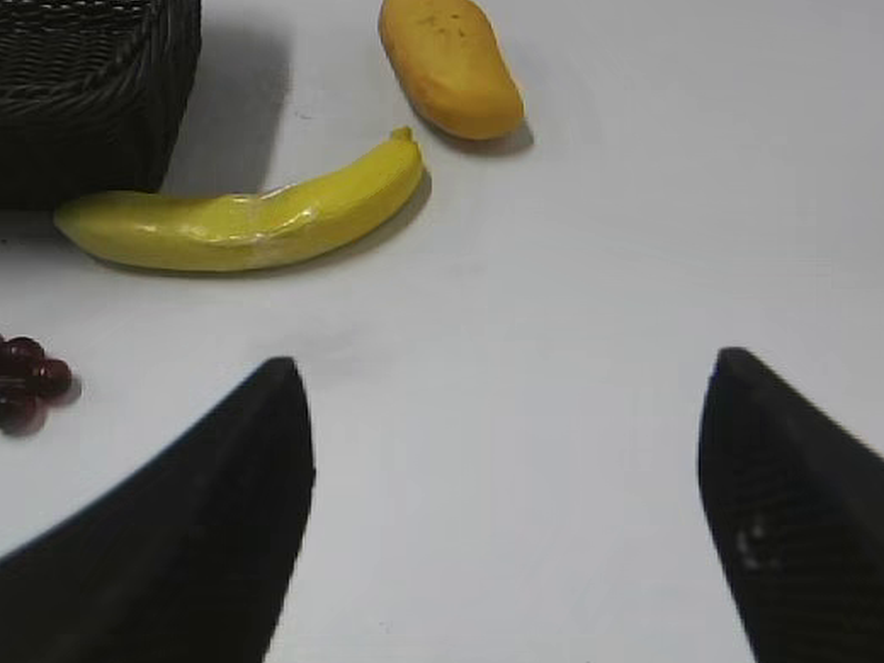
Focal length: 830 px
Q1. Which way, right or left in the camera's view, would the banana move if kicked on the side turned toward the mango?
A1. left

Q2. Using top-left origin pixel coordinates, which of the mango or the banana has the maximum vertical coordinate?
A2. the banana

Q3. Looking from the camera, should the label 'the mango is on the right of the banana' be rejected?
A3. no

